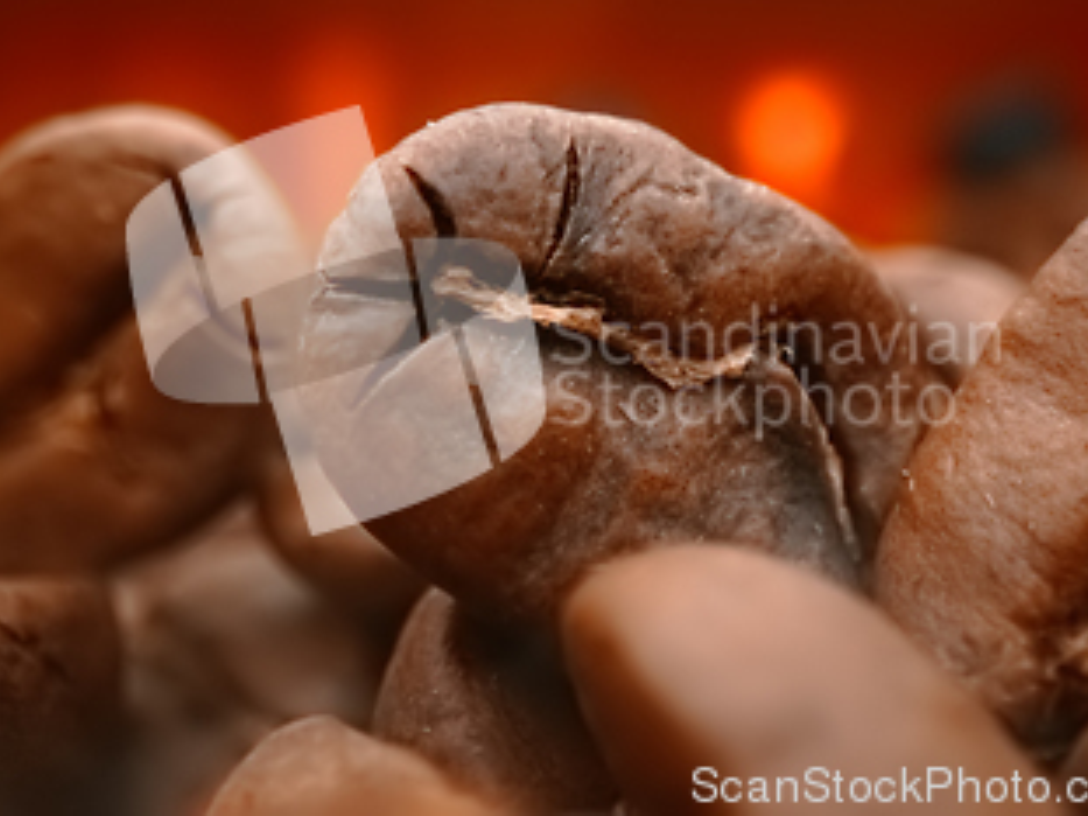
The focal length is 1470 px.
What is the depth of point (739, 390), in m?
0.025
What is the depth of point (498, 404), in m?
0.023
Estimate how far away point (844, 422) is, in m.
0.026
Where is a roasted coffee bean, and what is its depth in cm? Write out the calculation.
Position in the image: (620, 358)
Opposite edges: (320, 295), (914, 422)
Span in pixels = sqrt((914 - 320)^2 + (422 - 295)^2) = 607 px
True span ≈ 1.0 cm
Distance = focal length * true span / span in pixels = 1470 * 1.0 / 607 = 2.4 cm
